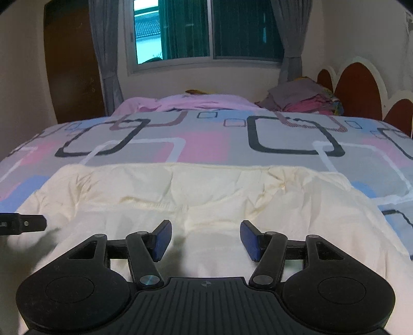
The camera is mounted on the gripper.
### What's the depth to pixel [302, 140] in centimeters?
About 44.4 centimetres.

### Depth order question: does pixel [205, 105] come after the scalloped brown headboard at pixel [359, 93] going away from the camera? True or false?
False

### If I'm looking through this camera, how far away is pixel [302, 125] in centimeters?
53.3 centimetres from the camera.

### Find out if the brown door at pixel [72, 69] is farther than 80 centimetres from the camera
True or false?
True

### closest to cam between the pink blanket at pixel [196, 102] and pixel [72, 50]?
The pink blanket at pixel [196, 102] is closer.

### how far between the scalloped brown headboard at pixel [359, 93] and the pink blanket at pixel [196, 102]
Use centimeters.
Straight line: 127.6 centimetres.

